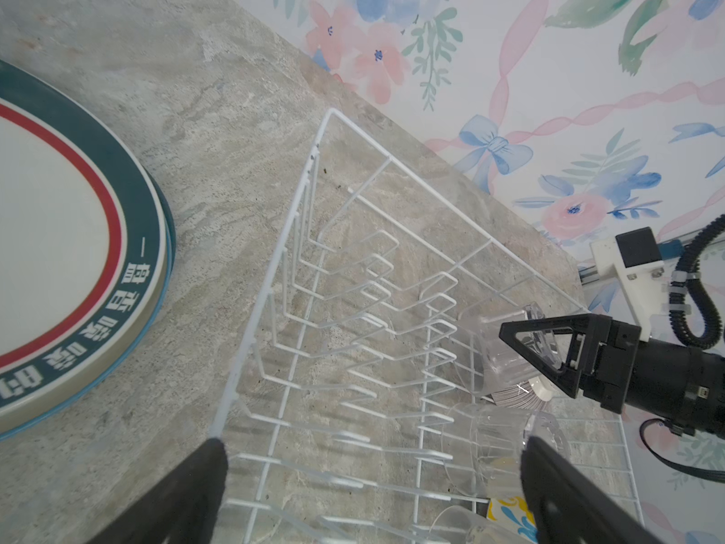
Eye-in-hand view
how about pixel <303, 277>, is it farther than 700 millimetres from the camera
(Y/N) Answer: N
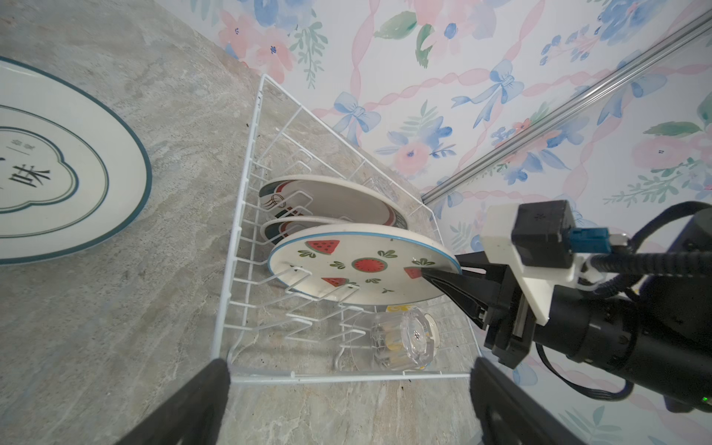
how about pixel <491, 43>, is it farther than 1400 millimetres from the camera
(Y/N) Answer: N
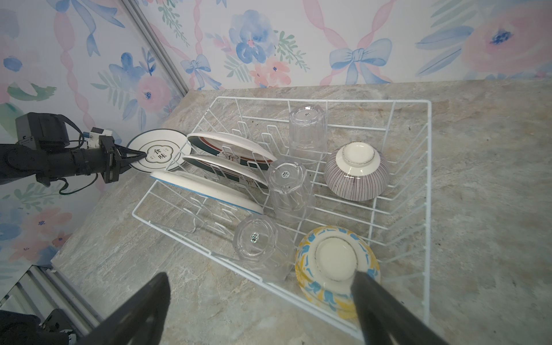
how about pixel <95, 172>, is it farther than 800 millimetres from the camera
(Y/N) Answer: N
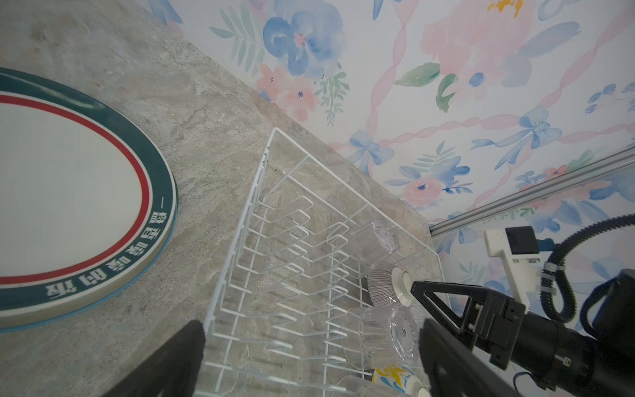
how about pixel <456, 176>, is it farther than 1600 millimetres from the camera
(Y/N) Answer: N
